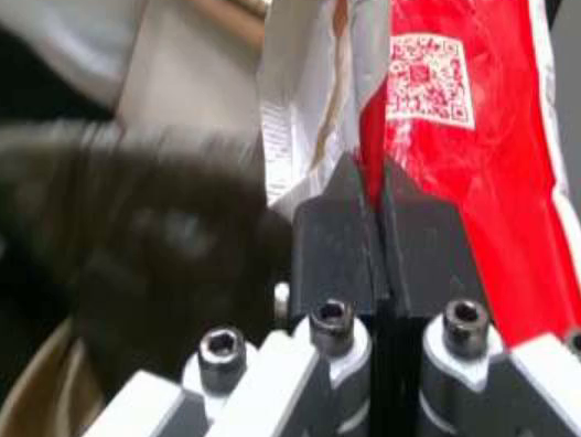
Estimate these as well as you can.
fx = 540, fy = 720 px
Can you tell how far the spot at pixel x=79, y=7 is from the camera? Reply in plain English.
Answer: About 639mm from the camera.
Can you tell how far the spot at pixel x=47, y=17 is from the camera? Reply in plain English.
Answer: About 625mm from the camera.
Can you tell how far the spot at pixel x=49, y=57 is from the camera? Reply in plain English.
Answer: About 648mm from the camera.
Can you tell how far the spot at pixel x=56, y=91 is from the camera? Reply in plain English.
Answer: About 672mm from the camera.
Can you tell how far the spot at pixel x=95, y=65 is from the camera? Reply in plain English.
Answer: About 670mm from the camera.
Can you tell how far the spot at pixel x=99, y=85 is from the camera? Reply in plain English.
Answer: About 685mm from the camera.
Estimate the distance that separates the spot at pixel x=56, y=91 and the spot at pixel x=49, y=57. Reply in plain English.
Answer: Estimated: 35mm.
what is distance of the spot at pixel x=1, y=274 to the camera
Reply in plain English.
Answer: Around 223mm.
